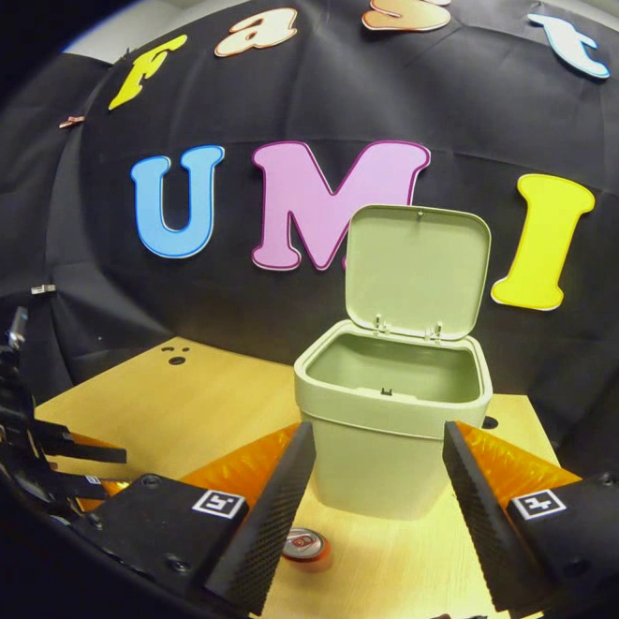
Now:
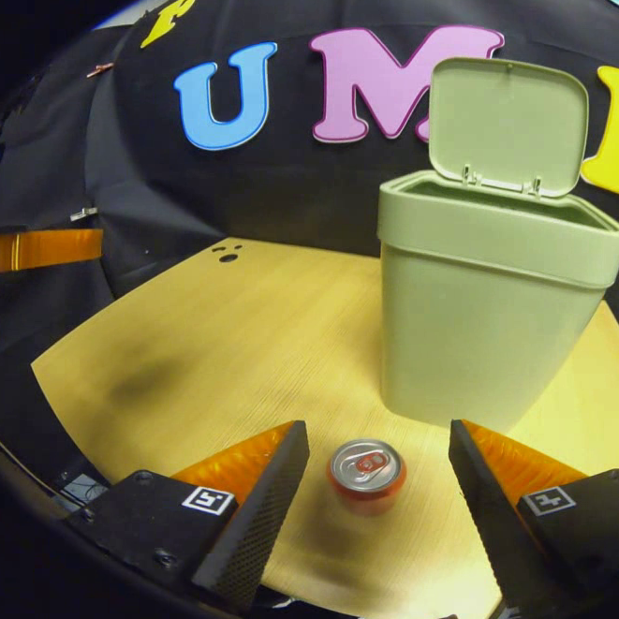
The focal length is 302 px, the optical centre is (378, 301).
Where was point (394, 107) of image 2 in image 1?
[324, 238]
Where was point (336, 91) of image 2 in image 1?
[273, 216]
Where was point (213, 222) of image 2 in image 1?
[162, 321]
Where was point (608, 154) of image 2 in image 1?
[519, 272]
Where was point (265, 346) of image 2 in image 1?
[216, 454]
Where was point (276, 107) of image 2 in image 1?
[220, 222]
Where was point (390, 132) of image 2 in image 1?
[320, 264]
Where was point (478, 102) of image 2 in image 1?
[389, 254]
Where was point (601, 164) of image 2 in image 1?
[512, 283]
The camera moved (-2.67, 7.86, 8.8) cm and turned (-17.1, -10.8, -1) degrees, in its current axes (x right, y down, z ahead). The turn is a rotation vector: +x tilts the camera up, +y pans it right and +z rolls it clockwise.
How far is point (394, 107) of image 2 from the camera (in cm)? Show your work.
Match in image 1: (324, 238)
Lens distortion: too large to triangulate
Depth by eye ≈ 41.9 cm
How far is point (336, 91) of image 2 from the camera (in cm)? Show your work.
Match in image 1: (273, 216)
Lens distortion: too large to triangulate
Depth by eye ≈ 41.9 cm
